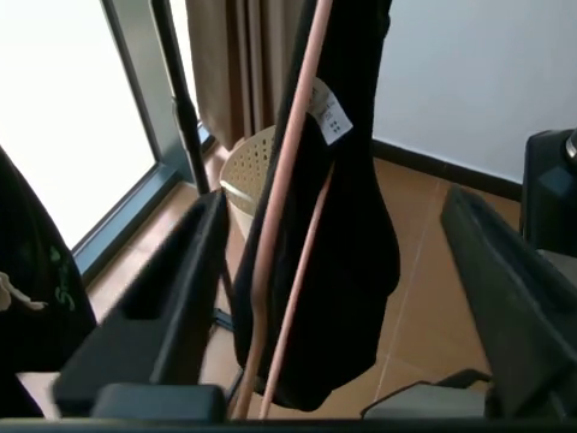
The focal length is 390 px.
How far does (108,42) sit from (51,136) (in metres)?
0.33

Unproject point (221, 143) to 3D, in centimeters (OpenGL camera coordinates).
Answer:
(-26.8, 29.6, -160.0)

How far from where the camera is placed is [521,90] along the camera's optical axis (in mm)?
1214

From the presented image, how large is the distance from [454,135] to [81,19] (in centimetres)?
125.8

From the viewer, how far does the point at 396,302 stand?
4.107 feet

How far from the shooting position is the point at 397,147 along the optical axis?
5.098ft

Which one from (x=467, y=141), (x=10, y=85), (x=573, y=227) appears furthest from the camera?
(x=467, y=141)

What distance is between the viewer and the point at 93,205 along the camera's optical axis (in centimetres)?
140.0

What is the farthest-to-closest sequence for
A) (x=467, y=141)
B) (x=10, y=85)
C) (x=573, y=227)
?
(x=467, y=141)
(x=10, y=85)
(x=573, y=227)

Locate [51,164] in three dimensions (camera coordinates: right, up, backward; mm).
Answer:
(-724, 160, -1224)

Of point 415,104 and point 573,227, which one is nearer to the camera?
point 573,227

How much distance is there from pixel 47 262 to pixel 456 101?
1323 mm

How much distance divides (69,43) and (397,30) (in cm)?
97.0

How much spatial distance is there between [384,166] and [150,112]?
92.2cm

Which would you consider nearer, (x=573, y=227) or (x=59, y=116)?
(x=573, y=227)

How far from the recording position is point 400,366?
113.4cm

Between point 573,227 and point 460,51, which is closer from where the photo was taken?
point 573,227

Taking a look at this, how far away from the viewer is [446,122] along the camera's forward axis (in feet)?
4.59

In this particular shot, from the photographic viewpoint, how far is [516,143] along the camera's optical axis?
1355 millimetres

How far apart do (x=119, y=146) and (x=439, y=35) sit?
3.732 ft

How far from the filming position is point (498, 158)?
1.42 m

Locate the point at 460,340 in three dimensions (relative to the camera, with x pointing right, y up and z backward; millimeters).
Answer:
(532, -383, -1169)

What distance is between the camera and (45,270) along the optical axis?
0.39 metres
